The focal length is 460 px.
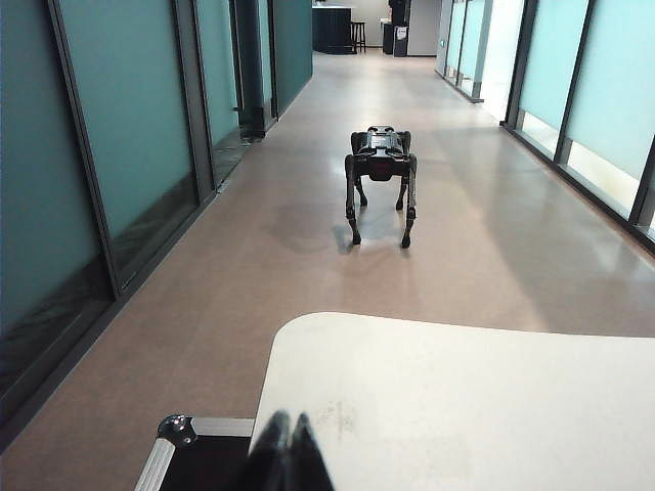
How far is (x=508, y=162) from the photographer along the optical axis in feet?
11.242

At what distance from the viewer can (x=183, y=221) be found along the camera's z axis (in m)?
2.314

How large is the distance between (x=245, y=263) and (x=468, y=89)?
4.381 m

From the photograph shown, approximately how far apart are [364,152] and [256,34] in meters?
1.854

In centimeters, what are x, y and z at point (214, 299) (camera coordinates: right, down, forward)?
(-47.7, 20.5, 182.0)

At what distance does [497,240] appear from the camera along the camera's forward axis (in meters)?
2.294

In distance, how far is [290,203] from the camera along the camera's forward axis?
2.698m

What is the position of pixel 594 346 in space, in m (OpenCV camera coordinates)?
(0.219, 0.085, 0.398)

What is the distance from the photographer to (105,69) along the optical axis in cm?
156.1

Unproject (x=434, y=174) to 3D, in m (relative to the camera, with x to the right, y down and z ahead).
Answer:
(0.671, -0.495, 3.171)

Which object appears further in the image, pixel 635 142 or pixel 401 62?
pixel 401 62

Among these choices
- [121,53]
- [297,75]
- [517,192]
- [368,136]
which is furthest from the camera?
[297,75]

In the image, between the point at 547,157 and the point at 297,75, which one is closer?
the point at 547,157

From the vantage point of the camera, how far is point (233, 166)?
3.236 metres

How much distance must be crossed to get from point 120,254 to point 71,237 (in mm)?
337

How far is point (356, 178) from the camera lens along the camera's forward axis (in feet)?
7.020

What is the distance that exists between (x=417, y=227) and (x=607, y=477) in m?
2.171

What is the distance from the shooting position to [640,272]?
2.035 metres

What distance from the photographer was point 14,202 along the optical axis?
3.887ft

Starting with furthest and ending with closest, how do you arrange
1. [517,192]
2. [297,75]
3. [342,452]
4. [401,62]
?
[401,62], [297,75], [517,192], [342,452]

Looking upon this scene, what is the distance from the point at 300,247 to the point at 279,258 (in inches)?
5.43

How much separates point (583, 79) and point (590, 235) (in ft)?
3.691

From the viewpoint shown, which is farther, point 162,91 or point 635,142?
point 635,142
